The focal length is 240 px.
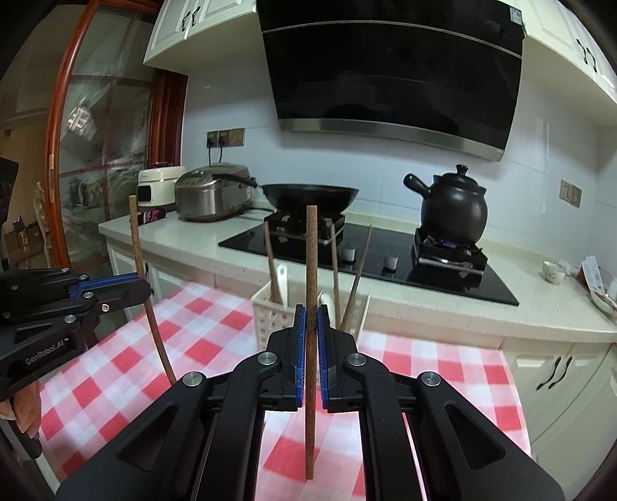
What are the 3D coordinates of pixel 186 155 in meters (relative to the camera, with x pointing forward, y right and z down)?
(1.193, -0.734, -0.594)

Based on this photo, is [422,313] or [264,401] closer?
[264,401]

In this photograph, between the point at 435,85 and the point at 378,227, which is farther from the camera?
the point at 378,227

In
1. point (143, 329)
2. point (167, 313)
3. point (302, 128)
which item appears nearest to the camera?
point (143, 329)

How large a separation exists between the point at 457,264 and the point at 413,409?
0.623 m

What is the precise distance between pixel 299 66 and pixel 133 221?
0.832m

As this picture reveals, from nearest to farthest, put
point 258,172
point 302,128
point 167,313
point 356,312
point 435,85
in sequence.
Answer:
point 356,312, point 167,313, point 435,85, point 302,128, point 258,172

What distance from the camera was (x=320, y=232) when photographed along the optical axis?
682 millimetres

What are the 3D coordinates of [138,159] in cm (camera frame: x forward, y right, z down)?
(106.5, -102.5, -57.1)

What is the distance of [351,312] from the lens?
1.103 ft

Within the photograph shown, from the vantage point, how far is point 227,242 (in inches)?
24.78

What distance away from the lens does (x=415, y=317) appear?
412 mm

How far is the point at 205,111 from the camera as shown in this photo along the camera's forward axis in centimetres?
106.5

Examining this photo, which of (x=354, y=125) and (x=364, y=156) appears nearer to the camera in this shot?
(x=354, y=125)

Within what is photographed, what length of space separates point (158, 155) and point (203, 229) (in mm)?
842

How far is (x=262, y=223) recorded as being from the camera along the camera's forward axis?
2.864 ft

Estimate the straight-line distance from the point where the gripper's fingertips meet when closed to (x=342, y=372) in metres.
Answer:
0.053

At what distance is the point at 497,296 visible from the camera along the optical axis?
1.381ft

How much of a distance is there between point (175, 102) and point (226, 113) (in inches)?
16.95

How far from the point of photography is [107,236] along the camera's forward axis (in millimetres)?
800

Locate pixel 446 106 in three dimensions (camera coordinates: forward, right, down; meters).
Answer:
(0.586, 0.459, -0.499)

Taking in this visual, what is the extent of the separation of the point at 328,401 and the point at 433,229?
63.6cm

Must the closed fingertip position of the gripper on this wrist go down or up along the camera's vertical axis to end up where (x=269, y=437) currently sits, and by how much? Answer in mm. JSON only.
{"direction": "down", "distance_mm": 204}

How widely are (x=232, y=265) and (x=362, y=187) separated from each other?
2.143 ft

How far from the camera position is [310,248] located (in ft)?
0.399

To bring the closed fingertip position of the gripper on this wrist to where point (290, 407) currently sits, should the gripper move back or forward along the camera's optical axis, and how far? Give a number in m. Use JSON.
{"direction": "back", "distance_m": 0.063}

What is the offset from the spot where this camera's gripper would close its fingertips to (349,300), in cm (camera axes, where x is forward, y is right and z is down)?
(19.3, 5.3, 2.7)
